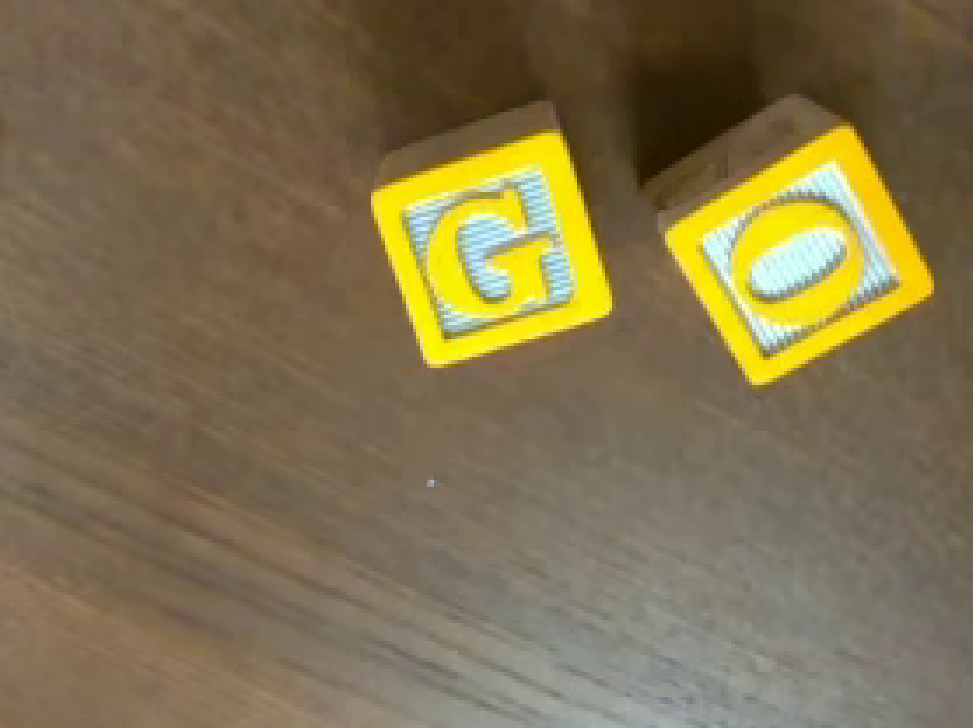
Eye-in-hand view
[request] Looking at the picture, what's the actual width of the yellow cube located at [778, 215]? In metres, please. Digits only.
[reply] 0.029
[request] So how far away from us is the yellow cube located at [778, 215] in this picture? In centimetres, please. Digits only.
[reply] 16.7
